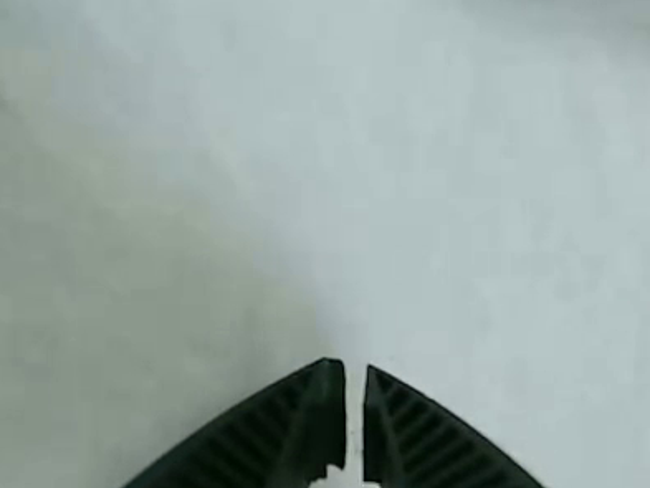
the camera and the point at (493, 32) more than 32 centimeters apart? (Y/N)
N
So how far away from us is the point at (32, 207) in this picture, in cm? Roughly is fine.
14
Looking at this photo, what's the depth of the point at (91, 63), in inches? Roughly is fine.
6
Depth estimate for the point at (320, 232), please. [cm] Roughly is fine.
14
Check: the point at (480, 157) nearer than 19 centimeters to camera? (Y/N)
Y
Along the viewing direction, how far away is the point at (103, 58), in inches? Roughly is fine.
6
